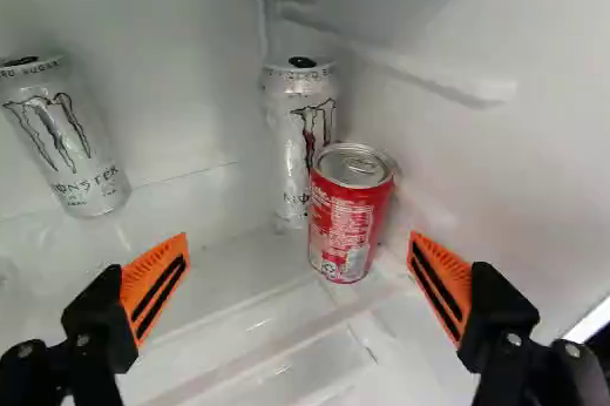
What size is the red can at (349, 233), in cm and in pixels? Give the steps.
Actual size ≈ 10.8 cm
Edge pixels: (347, 282), (354, 144)
Size in pixels = √((354 - 347)² + (282 - 144)²) = 138 px
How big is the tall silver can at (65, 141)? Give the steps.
Actual size ≈ 15.3 cm
Edge pixels: (23, 56), (101, 214)
Size in pixels = √((101 - 23)² + (214 - 56)²) = 176 px
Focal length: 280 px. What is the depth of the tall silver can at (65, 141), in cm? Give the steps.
Depth = focal length × actual size / size in pixels = 280 × 15.3 / 176 = 24.3 cm
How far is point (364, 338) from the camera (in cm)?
34.8
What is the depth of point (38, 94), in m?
0.218
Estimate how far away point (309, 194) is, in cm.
24.6
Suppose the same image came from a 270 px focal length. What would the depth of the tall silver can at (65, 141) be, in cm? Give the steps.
Depth = focal length × actual size / size in pixels = 270 × 15.3 / 176 = 23.5 cm
